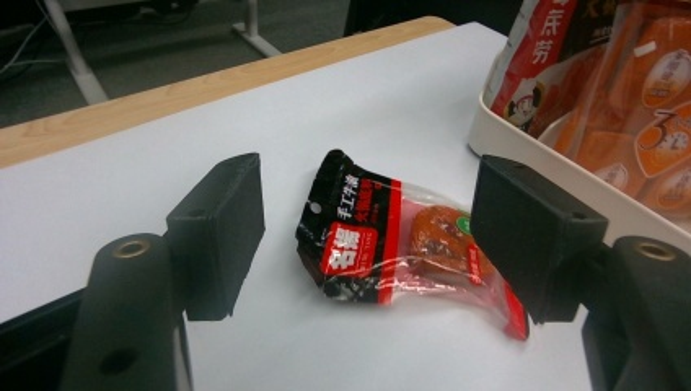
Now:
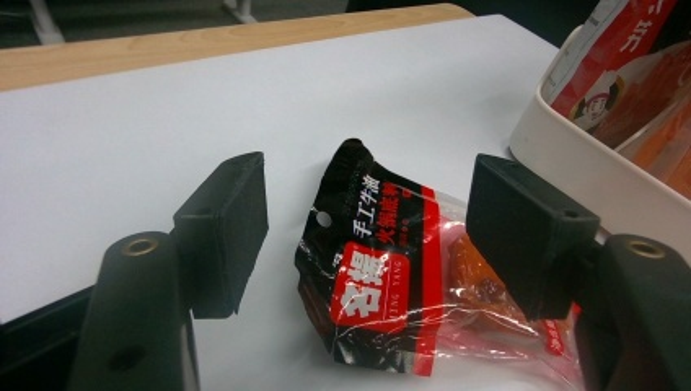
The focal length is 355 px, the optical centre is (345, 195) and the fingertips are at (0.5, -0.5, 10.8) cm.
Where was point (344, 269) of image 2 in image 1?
[331, 240]
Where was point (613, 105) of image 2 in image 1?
[540, 103]
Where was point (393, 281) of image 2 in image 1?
[365, 245]
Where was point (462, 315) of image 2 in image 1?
[410, 263]
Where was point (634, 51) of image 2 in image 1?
[545, 62]
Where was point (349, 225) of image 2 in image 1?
[334, 211]
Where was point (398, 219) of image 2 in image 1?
[371, 204]
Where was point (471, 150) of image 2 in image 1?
[437, 148]
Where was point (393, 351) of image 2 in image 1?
[363, 289]
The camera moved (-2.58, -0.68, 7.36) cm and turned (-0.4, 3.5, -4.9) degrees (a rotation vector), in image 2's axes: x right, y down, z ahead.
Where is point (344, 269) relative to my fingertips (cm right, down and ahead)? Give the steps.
Match in image 1: (331, 240)
Lens distortion: small
With the camera's turn undone = (331, 240) rotated by (0.4, -3.5, 4.9) degrees = (306, 235)
Parallax in x = 306 - 344 = -38 px
Pixels from centre = 306 - 345 = -39 px
Depth = (focal length × move right - pixels from centre × move ahead) / parallax = (355 × (-2.58) - (-39) × 7.36) / (-38) = (-915.9 - (-287.04)) / (-38) = -628.86 / (-38) = 16.5 cm
Right of the camera = (x - centre x) × depth / focal length = (344 - 345) × 16.5 / 355 = 0.0 cm
Down from the camera = (y - centre y) × depth / focal length = (269 - 195) × 16.5 / 355 = 3.4 cm
Offset = (right, down, depth) - fingertips = (0.0, 3.4, 16.5) - (0.5, -0.5, 10.8) = (-0.5, 3.9, 5.7) cm
Between the fingers? no
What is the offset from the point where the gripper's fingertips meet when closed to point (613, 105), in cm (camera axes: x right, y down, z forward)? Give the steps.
Match in image 1: (540, 103)
Lens distortion: small
With the camera's turn undone = (540, 103) rotated by (0.4, -3.5, 4.9) degrees = (520, 119)
Parallax in x = 520 - 613 = -93 px
Pixels from centre = 520 - 345 = 175 px
Depth = (focal length × move right - pixels from centre × move ahead) / parallax = (355 × (-2.58) - 175 × 7.36) / (-93) = (-915.9 - 1288) / (-93) = -2203.9 / (-93) = 23.7 cm
Right of the camera ≈ 18.1 cm
Down from the camera ≈ -6.2 cm
Offset = (right, down, depth) - fingertips = (18.1, -6.2, 23.7) - (0.5, -0.5, 10.8) = (17.6, -5.7, 12.9) cm
Between the fingers? no
